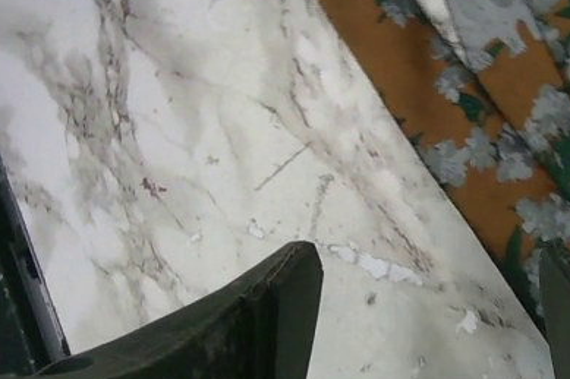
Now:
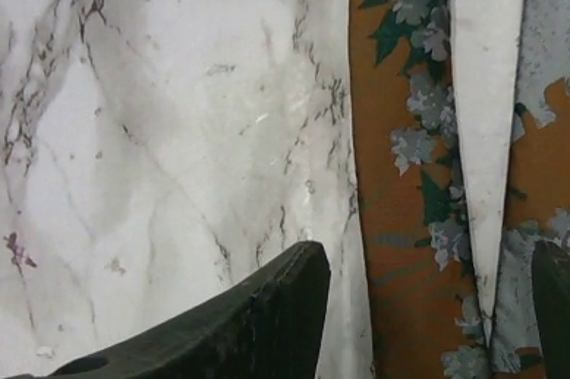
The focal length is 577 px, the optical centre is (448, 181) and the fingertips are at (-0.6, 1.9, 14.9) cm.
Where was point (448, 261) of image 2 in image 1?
[405, 20]
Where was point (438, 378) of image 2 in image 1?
[437, 98]
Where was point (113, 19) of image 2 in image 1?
[139, 12]
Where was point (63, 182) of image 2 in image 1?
[158, 129]
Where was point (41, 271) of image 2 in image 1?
[170, 190]
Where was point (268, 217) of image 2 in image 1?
[288, 70]
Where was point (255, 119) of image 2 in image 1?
[252, 15]
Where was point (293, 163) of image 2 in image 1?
[287, 27]
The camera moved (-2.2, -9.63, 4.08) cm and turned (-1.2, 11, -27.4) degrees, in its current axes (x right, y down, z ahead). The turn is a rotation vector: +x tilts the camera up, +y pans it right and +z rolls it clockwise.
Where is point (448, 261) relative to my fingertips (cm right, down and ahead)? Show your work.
In image 1: (405, 20)
Lens distortion: small
With the camera's turn undone = (405, 20) rotated by (1.2, -11, 27.4) degrees = (380, -24)
Disparity in y = -24 − 261 = -285 px
Pixels from centre = -24 − 181 = -205 px
Depth = (focal length × move down − pixels from centre × move ahead) ÷ disparity = (577 × (-9.63) − (-205) × 4.08) ÷ (-285) = (-5556.51 − (-836.4)) ÷ (-285) = -4720.11 ÷ (-285) = 16.6 cm
Right of the camera = (x − centre x) × depth ÷ focal length = (448 − 448) × 16.6 ÷ 577 = 0.0 cm
Down from the camera = (y − centre y) × depth ÷ focal length = (261 − 181) × 16.6 ÷ 577 = 2.3 cm
Offset = (right, down, depth) − fingertips = (0.0, 2.3, 16.6) − (-0.6, 1.9, 14.9) = (0.6, 0.4, 1.7) cm
Is that point where the fingertips would close? maybe
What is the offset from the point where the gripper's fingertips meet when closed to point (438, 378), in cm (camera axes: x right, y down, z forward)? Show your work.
In image 1: (437, 98)
Lens distortion: small
With the camera's turn undone = (437, 98) rotated by (1.2, -11, 27.4) degrees = (372, 63)
Disparity in y = 63 − 378 = -315 px
Pixels from centre = 63 − 181 = -118 px
Depth = (focal length × move down − pixels from centre × move ahead) ÷ disparity = (577 × (-9.63) − (-118) × 4.08) ÷ (-315) = (-5556.51 − (-481.44)) ÷ (-315) = -5075.07 ÷ (-315) = 16.1 cm
Right of the camera = (x − centre x) × depth ÷ focal length = (438 − 448) × 16.1 ÷ 577 = -0.3 cm
Down from the camera = (y − centre y) × depth ÷ focal length = (378 − 181) × 16.1 ÷ 577 = 5.5 cm
Offset = (right, down, depth) − fingertips = (-0.3, 5.5, 16.1) − (-0.6, 1.9, 14.9) = (0.3, 3.6, 1.2) cm
Is that point where the fingertips would close? no
